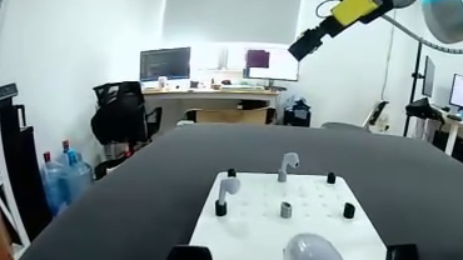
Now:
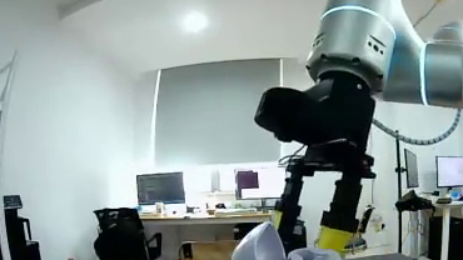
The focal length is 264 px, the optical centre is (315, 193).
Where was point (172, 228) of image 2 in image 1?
[173, 102]
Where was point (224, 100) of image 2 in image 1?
out of view
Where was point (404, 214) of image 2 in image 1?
[412, 119]
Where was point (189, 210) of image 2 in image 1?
[193, 85]
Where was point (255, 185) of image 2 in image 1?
[265, 65]
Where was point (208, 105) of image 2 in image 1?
out of view
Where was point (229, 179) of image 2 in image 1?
[238, 57]
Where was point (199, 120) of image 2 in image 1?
out of view
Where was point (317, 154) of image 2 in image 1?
moved
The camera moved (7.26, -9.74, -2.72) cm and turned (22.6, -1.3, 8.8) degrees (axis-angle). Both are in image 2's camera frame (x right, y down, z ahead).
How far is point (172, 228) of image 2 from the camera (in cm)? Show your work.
Same point in image 1: (173, 102)
Lens distortion: too large to triangulate
Depth ≈ 252.9 cm
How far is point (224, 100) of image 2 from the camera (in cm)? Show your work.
Same point in image 1: out of view, so can't triangulate
Depth ≈ 274.7 cm
